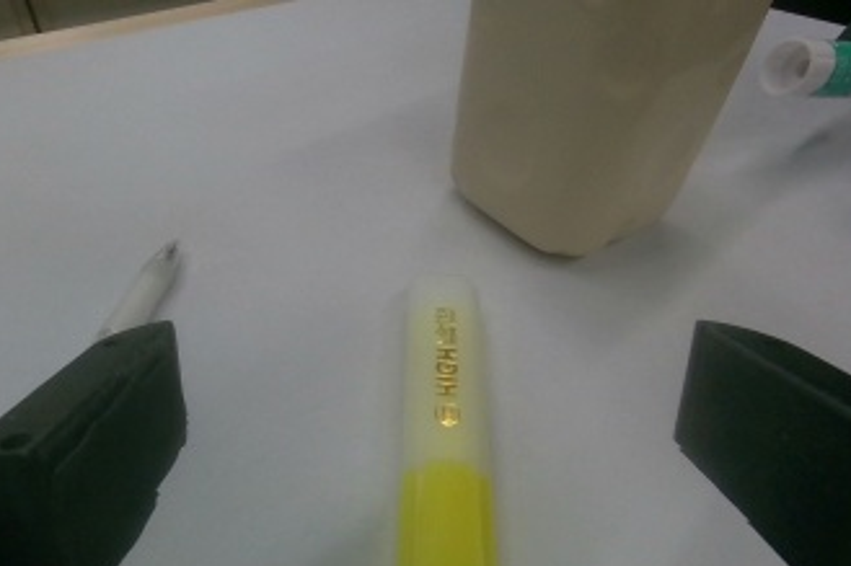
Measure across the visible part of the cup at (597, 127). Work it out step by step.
Physical size ≈ 9.7 cm
Opposite edges: (456, 127), (712, 127)
Size in pixels = 712 - 456 = 256 px
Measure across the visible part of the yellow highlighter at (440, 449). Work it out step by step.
Physical size ≈ 2.4 cm
Opposite edges: (404, 449), (490, 449)
Size in pixels = 490 - 404 = 86 px
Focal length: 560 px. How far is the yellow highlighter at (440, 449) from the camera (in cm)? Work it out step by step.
Distance from the camera = focal length × physical size / size in pixels = 560 × 2.4 / 86 = 15.6 cm
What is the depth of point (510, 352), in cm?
19.8
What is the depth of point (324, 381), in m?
0.19
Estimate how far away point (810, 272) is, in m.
0.24
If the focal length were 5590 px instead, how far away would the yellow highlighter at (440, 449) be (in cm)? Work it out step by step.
Distance from the camera = focal length × physical size / size in pixels = 5590 × 2.4 / 86 = 156.0 cm
